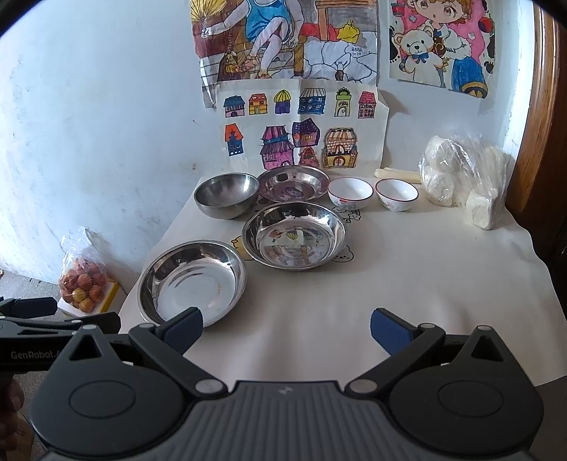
range to the pale stick at (x=397, y=174) - 54.5 cm
farther object (the wall at (x=106, y=124) | the spot at pixel (x=444, y=264)) - the wall at (x=106, y=124)
the deep steel bowl at (x=227, y=193) vs the spot at pixel (x=250, y=272) farther - the deep steel bowl at (x=227, y=193)
the spot at pixel (x=368, y=82) range from camera - 44.0 cm
Euclidean the deep steel bowl at (x=227, y=193)–the pale stick at (x=397, y=174) - 37.4 cm
the spot at pixel (x=302, y=139) depth estimate - 54.4 cm
the spot at pixel (x=214, y=102) range from camera - 49.7 cm
